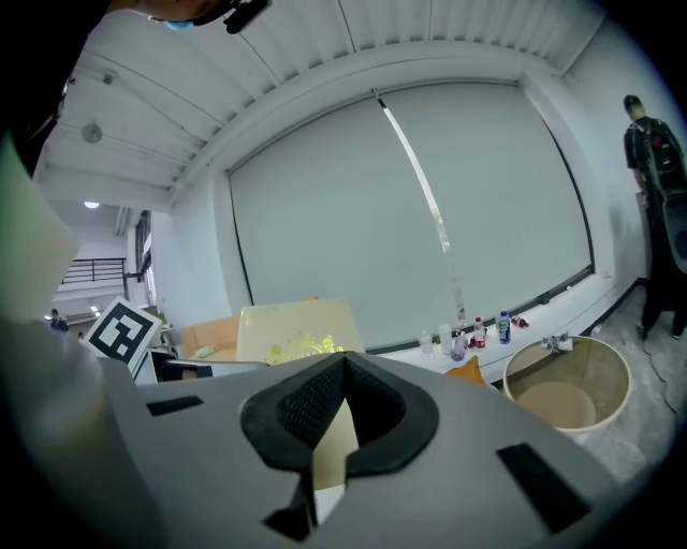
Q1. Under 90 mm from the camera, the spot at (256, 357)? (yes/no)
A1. no

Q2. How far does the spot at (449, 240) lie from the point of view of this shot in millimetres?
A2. 1000 mm

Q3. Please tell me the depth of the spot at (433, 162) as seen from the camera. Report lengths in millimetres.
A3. 976 mm

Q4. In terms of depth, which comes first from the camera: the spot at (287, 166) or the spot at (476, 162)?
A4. the spot at (476, 162)

